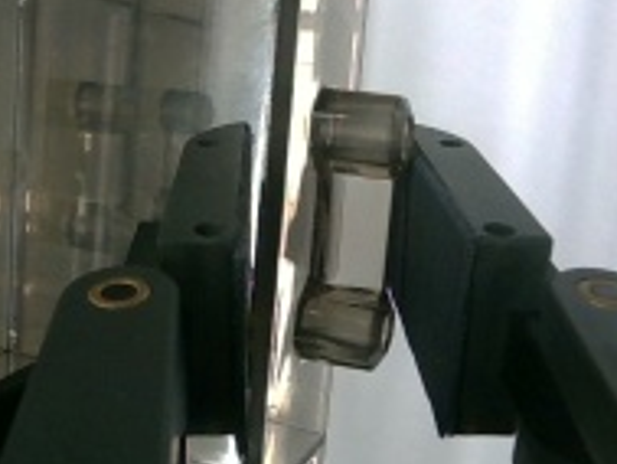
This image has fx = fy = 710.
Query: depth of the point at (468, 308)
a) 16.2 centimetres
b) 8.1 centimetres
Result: b
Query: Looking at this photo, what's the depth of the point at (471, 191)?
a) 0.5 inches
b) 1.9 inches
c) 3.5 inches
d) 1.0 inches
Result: c
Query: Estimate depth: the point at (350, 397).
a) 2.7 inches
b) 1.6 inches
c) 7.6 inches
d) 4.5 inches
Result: c
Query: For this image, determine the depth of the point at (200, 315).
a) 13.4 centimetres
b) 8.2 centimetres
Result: b
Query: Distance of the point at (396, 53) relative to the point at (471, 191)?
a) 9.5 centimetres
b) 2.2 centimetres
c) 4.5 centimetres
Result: a
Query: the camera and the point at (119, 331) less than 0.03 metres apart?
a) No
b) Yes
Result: a
